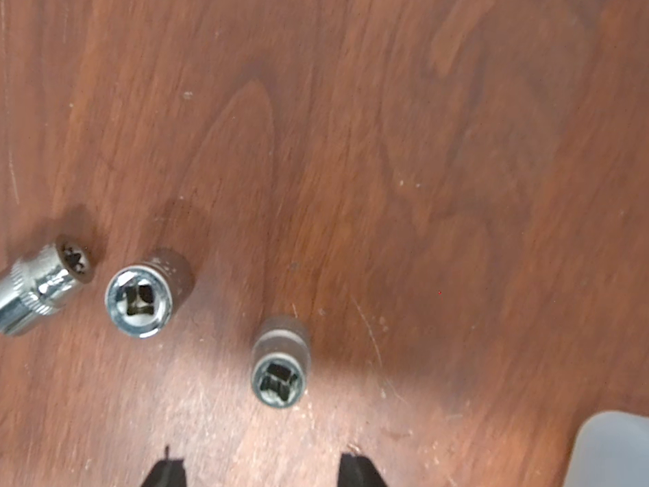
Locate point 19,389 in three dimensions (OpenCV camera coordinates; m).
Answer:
(-0.090, 0.040, 0.127)

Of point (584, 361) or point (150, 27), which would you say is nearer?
point (150, 27)

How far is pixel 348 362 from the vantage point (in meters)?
0.132

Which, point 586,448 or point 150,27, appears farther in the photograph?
point 586,448

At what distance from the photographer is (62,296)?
4.50 inches

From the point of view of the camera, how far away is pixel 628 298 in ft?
0.443

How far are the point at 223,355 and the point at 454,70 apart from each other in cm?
9.4

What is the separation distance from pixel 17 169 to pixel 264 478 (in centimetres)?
10.8

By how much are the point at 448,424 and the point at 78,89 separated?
0.435 feet

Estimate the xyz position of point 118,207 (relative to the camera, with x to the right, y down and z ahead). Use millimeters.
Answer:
(-57, -9, 120)

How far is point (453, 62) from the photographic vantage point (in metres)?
0.121

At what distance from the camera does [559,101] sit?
0.125m

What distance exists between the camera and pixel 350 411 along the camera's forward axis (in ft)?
0.441

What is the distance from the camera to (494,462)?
0.457 ft

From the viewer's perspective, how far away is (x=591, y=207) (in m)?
0.130

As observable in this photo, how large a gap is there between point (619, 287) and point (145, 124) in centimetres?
13.2

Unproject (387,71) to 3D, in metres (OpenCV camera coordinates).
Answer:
(0.015, -0.041, 0.120)

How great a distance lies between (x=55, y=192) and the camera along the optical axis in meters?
0.118

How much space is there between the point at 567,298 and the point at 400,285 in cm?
4.4

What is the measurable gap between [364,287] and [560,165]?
58 millimetres
